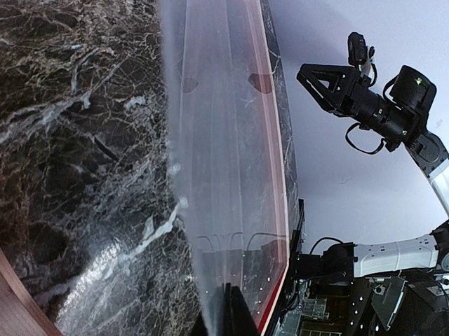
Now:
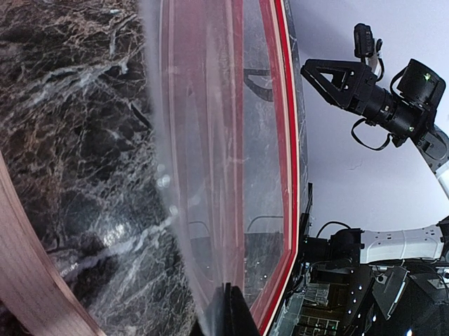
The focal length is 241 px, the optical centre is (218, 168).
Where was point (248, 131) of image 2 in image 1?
[226, 154]
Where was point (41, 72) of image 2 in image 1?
[4, 113]
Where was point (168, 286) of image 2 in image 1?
[142, 312]
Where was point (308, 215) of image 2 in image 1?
[300, 231]
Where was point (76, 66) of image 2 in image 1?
[38, 104]
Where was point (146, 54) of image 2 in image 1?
[109, 87]
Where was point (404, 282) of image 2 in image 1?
[402, 292]
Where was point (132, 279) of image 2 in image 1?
[104, 305]
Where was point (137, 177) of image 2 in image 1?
[103, 208]
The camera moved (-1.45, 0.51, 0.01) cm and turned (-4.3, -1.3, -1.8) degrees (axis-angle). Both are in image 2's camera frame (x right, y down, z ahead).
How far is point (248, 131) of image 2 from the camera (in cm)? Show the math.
In image 1: (226, 154)
Lens distortion: small
Corrected for the turn = (226, 154) rotated by (4.3, 1.3, 1.8) degrees = (232, 136)
Parallax in x = 232 - 248 = -16 px
Pixels from centre = 232 - 218 = 14 px
Depth = (focal length × move right - pixels from centre × move ahead) / parallax = (241 × (-1.45) - 14 × 0.01) / (-16) = (-349.45 - 0.14) / (-16) = -349.59 / (-16) = 21.8 cm
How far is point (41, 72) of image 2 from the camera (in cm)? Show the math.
In image 1: (4, 113)
Lens distortion: too large to triangulate
Estimated depth ≈ 5.8 cm
